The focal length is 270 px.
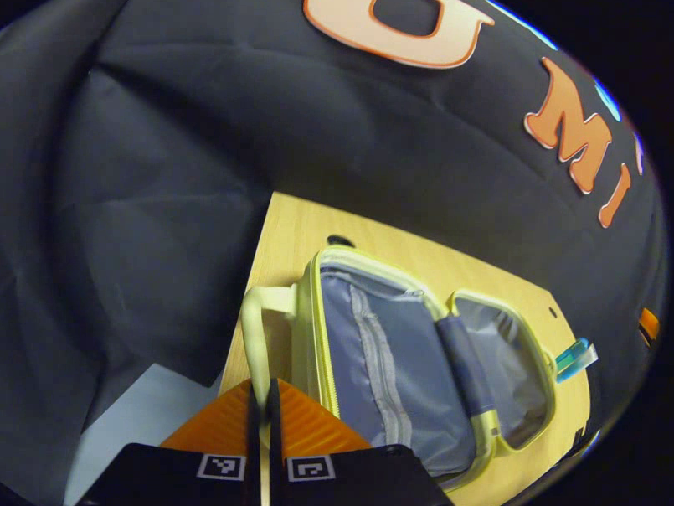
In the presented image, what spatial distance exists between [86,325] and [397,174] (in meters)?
0.77

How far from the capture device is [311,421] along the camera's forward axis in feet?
0.30

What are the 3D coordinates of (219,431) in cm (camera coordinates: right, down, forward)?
(-4.0, 7.8, 7.4)

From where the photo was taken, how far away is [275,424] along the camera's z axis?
8.6 cm

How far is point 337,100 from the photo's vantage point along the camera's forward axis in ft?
1.30

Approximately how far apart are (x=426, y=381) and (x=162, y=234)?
53.3 cm

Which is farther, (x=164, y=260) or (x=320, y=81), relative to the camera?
(x=164, y=260)

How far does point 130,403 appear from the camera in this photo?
1.701 feet

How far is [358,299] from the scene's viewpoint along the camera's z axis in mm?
290

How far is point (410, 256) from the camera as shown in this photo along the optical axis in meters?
0.56

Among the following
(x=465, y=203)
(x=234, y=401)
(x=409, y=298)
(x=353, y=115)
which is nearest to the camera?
(x=234, y=401)

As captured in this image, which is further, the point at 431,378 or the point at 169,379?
the point at 169,379

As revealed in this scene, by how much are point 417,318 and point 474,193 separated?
40.5 cm

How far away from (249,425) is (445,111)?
1.830ft

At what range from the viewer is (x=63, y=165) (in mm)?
239

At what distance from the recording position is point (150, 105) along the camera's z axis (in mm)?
314

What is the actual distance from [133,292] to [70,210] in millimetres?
268

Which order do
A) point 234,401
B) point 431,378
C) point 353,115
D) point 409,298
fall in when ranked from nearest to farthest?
point 234,401, point 431,378, point 409,298, point 353,115

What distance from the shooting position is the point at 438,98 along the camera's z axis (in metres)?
0.39

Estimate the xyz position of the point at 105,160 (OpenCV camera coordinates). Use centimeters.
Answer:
(-38.2, -19.9, 30.8)

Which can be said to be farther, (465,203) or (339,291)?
(465,203)

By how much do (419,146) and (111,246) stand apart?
2.131ft

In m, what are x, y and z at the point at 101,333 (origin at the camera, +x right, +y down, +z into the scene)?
(-0.557, 0.221, 0.434)
